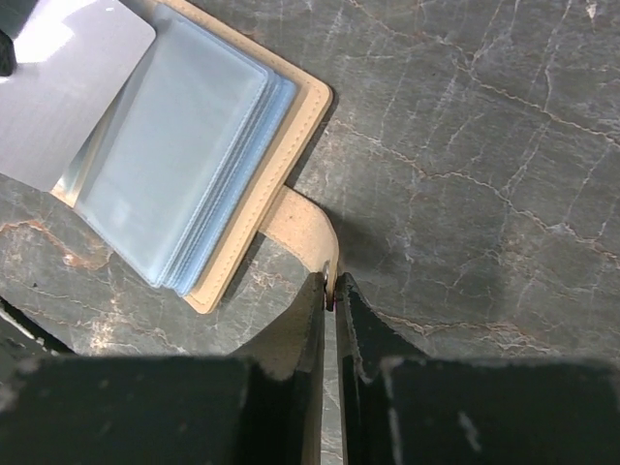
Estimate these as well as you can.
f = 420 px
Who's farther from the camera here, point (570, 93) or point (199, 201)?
Point (199, 201) is more distant.
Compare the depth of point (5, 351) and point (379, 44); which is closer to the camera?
Point (379, 44) is closest.
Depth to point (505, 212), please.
Maybe 138 mm.
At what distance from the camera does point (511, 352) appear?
Depth: 143 mm.
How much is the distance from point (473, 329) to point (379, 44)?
Estimated: 107 mm.
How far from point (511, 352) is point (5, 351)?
Estimated: 252 mm.
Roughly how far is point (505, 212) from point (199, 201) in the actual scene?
The distance is about 112 mm.
